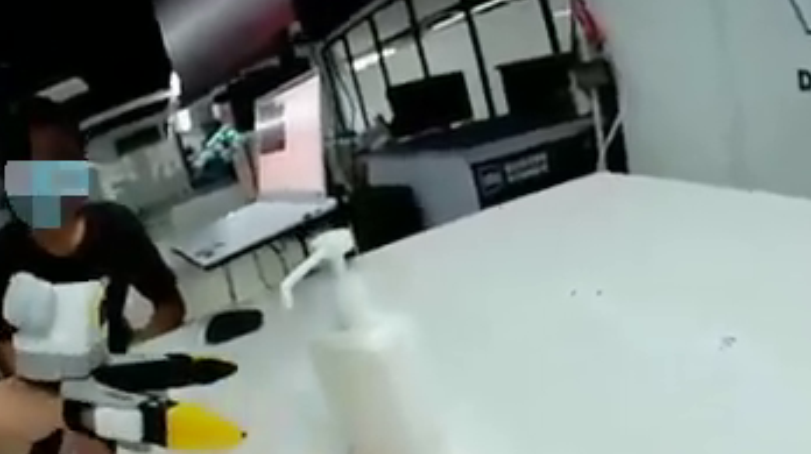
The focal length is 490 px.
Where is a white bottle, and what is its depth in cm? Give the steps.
Position in the image: (374, 380)
Edge pixels: (320, 376), (410, 338)
Size in the image = √((410 - 320)² + (376 - 338)²) = 98 px
Real size ≈ 7.9 cm
Depth = focal length × real size / size in the image = 490 × 7.9 / 98 = 39.5 cm
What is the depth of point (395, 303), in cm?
74.8
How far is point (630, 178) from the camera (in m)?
1.115
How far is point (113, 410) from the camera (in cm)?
28.2
